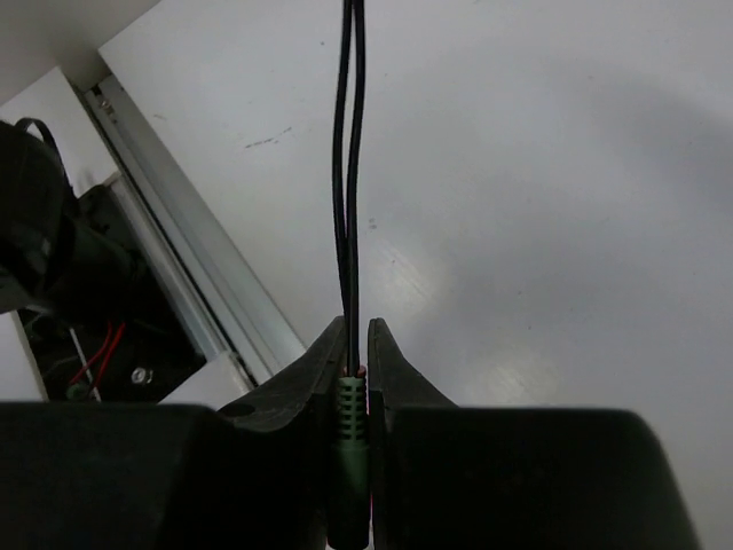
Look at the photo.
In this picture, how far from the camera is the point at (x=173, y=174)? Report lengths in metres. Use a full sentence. In this image, the depth of the point at (x=173, y=174) is roughly 0.379 metres.
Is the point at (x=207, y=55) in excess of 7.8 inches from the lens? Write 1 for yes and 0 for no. 1
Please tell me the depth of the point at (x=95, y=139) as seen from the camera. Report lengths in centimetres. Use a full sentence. The estimated depth of the point at (x=95, y=139) from the camera is 39.9 centimetres.
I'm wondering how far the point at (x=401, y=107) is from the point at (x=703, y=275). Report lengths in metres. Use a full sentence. A straight line from the point at (x=703, y=275) to the point at (x=401, y=107) would be 0.223 metres long.
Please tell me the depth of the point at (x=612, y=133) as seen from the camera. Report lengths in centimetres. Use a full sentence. The point at (x=612, y=133) is at a depth of 28.4 centimetres.
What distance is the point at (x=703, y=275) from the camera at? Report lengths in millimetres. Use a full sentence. The point at (x=703, y=275) appears at a camera distance of 237 millimetres.
